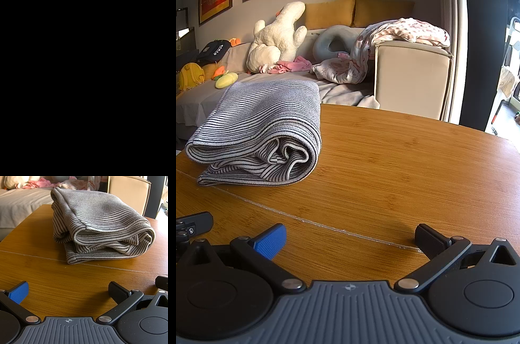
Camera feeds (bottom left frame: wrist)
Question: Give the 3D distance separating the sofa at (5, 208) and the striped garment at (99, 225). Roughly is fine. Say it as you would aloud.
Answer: Thirty-three inches.

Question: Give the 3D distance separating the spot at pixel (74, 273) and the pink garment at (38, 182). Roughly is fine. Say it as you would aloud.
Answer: Forty-three inches.

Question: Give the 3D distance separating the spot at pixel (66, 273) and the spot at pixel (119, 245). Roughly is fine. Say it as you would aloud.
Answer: Four inches.

